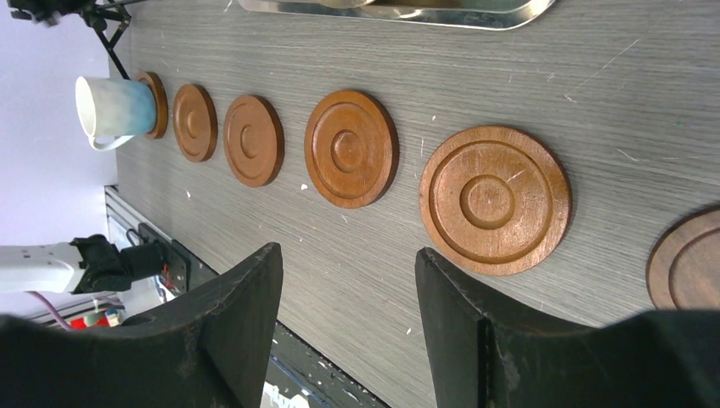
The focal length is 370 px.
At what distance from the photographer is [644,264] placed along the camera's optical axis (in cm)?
21.9

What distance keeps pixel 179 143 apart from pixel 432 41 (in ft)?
1.405

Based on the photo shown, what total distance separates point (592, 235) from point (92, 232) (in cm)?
101.5

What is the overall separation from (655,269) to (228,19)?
1.576 ft

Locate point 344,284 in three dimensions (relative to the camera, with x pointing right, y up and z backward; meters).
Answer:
(-0.012, -0.080, -0.392)

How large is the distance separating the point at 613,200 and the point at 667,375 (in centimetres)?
23.1

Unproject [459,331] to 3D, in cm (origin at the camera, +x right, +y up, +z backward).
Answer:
(2.5, -2.9, -8.7)

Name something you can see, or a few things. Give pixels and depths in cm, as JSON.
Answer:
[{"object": "whitish cup", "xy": [115, 110], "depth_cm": 54.0}]

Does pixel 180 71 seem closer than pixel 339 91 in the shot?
No

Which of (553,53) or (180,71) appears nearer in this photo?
(553,53)

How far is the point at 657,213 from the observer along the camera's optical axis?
0.211 metres

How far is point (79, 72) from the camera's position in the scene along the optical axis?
748mm

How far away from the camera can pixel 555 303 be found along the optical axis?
0.841 feet

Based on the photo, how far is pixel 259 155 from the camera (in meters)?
0.434

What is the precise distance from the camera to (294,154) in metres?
0.407

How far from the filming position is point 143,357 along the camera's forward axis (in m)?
0.053

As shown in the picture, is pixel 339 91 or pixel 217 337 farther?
pixel 339 91

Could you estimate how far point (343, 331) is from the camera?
406mm
